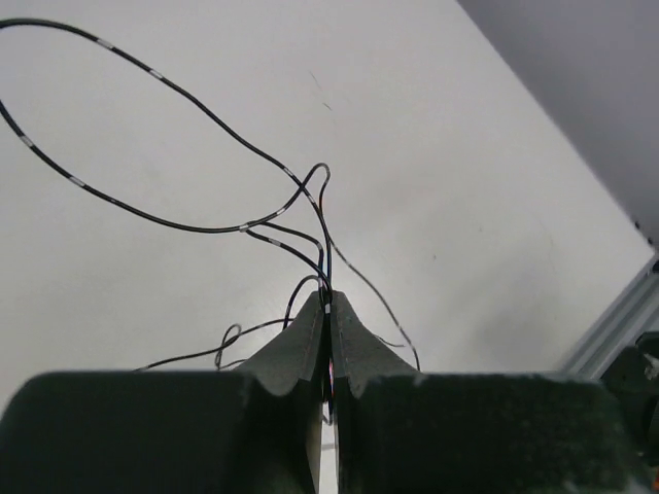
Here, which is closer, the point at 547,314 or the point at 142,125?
the point at 142,125

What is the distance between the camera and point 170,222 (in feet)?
1.334

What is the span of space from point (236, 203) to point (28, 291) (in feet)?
0.669

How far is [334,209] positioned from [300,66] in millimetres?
194

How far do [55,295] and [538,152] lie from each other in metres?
0.601

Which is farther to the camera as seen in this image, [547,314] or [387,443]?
[547,314]

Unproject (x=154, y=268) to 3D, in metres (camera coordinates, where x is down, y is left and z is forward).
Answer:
(0.010, 0.159, 0.392)

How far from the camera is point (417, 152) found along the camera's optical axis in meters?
0.493

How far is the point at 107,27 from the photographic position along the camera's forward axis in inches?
17.77

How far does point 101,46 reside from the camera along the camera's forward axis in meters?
0.444

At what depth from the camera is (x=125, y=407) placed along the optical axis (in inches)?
1.26

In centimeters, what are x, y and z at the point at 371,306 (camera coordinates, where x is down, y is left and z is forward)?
(5.1, -5.5, 42.5)

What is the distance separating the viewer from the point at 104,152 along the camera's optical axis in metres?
0.412

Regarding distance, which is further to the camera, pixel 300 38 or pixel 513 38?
pixel 513 38

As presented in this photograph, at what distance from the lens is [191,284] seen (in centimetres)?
39.5

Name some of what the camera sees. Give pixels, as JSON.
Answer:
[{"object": "strands", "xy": [221, 227]}]

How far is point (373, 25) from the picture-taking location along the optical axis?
547mm

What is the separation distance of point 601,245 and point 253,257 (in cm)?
46.2
